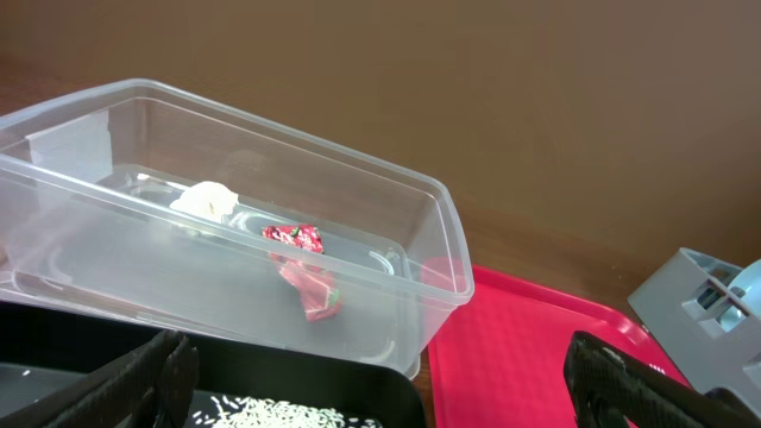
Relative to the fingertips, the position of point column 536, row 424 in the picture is lower.
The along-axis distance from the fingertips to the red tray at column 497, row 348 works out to 20.5 cm.
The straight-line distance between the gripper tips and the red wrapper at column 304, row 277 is 15.1 cm.
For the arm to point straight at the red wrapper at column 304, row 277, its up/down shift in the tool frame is 6.8 cm down.
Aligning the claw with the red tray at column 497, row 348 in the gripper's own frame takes 11.2 cm right and 20.6 cm down.
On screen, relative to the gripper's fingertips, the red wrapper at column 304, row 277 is higher.
